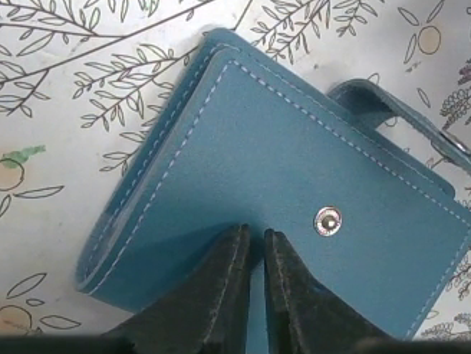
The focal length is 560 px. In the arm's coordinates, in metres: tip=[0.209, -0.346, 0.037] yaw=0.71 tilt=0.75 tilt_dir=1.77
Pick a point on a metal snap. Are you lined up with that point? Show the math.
Metal snap: at (328, 219)
Where the gripper would land if lowered vertically: (252, 239)
Gap right in the picture ≈ 0.022 m
Gap up in the picture ≈ 0.003 m
Picture right, in the arm's axes = (cos(yaw), sin(yaw)) = (cos(0.71), sin(0.71)) = (0.758, 0.652)
Picture up, in the arm's axes = (-sin(yaw), cos(yaw)) = (-0.652, 0.758)
Move = gap right × picture right + gap up × picture up = 0.022 × (0.758, 0.652) + 0.003 × (-0.652, 0.758) = (0.015, 0.017) m
Target = tip + move = (0.209, -0.346) + (0.015, 0.017) = (0.224, -0.329) m
Distance to move = √(0.015² + 0.017²) = 0.023 m
Lined up (within 0.02 m)? 0.023 ≥ 0.02, so no
